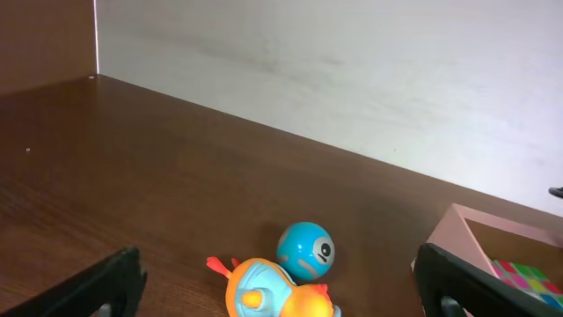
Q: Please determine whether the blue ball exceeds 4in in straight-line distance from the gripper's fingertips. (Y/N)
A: Y
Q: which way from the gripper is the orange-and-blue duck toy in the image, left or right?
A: left
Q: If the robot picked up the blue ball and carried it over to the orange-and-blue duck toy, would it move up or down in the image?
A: down
